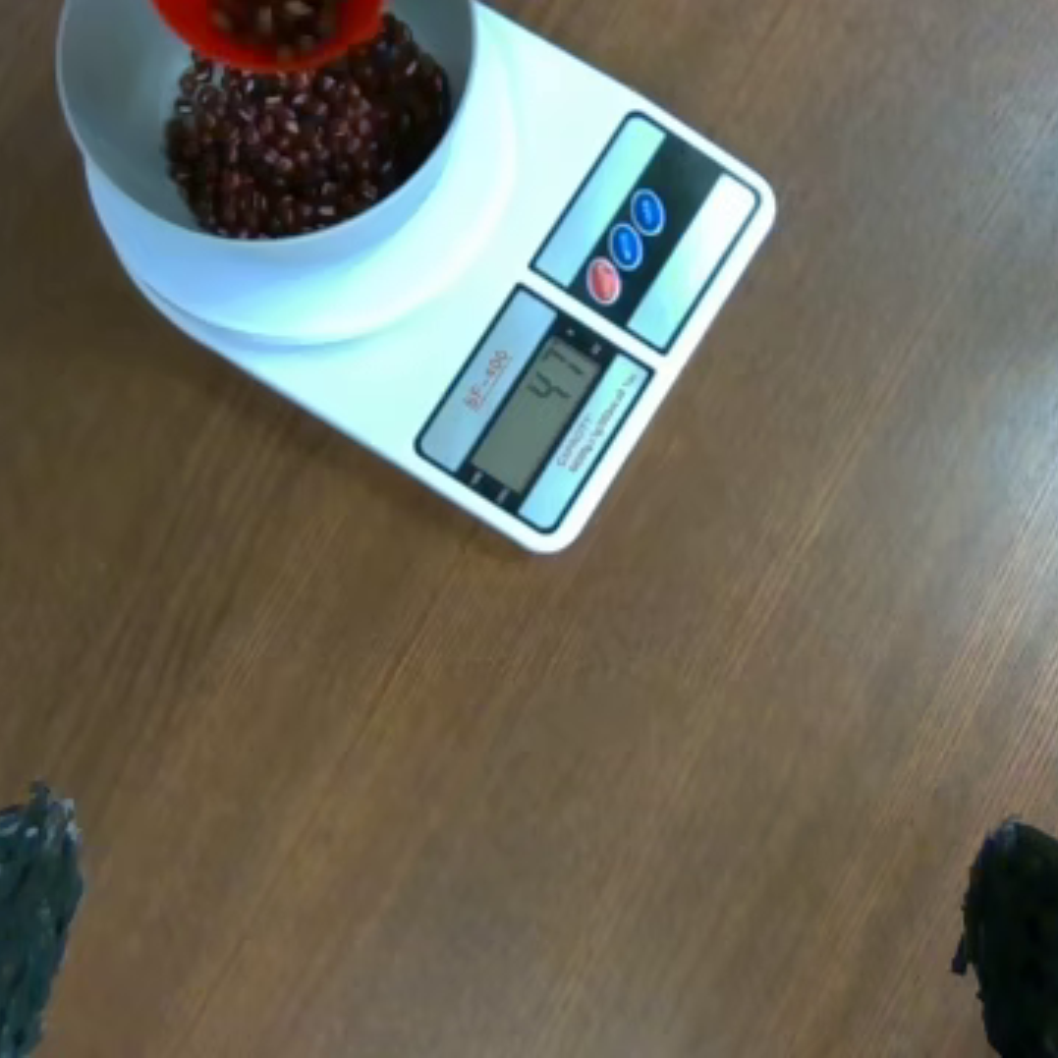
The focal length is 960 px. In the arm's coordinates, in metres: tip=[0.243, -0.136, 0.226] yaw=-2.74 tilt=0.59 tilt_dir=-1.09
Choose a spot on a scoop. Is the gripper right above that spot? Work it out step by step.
Scoop: pixel (237, 51)
Going straight down, the gripper lands at: (570, 715)
Error right in the image ≈ -0.083 m
Error up in the image ≈ 0.170 m
Image right, in the arm's axes = (cos(yaw), sin(yaw)) = (cos(-2.74), sin(-2.74)) = (-0.920, -0.391)
Image up, in the arm's axes = (-sin(yaw), cos(yaw)) = (0.391, -0.920)
Move = error right × image right + error up × image up = -0.083 × (-0.920, -0.391) + 0.170 × (0.391, -0.920) = (0.143, -0.124) m
Target = tip + move = (0.243, -0.136) + (0.143, -0.124) = (0.386, -0.260) m
Distance to move = √(0.143² + (-0.124)²) = 0.189 m
Lined up (within 0.02 m)? 0.189 ≥ 0.02, so no
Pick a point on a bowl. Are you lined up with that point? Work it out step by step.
Bowl: pixel (119, 51)
Going straight down, the gripper lands at: (570, 715)
Error right in the image ≈ -0.138 m
Error up in the image ≈ 0.202 m
Image right, in the arm's axes = (cos(yaw), sin(yaw)) = (cos(-2.74), sin(-2.74)) = (-0.920, -0.391)
Image up, in the arm's axes = (-sin(yaw), cos(yaw)) = (0.391, -0.920)
Move = error right × image right + error up × image up = -0.138 × (-0.920, -0.391) + 0.202 × (0.391, -0.920) = (0.206, -0.132) m
Target = tip + move = (0.243, -0.136) + (0.206, -0.132) = (0.449, -0.268) m
Distance to move = √(0.206² + (-0.132)²) = 0.245 m
Lined up (within 0.02 m)? 0.245 ≥ 0.02, so no
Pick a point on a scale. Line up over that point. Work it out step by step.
Scale: pixel (481, 346)
Going straight down, the gripper lands at: (570, 715)
Error right in the image ≈ -0.030 m
Error up in the image ≈ 0.124 m
Image right, in the arm's axes = (cos(yaw), sin(yaw)) = (cos(-2.74), sin(-2.74)) = (-0.920, -0.391)
Image up, in the arm's axes = (-sin(yaw), cos(yaw)) = (0.391, -0.920)
Move = error right × image right + error up × image up = -0.030 × (-0.920, -0.391) + 0.124 × (0.391, -0.920) = (0.076, -0.102) m
Target = tip + move = (0.243, -0.136) + (0.076, -0.102) = (0.319, -0.238) m
Distance to move = √(0.076² + (-0.102)²) = 0.127 m
Already lined up (within 0.02 m)? 0.127 ≥ 0.02, so no
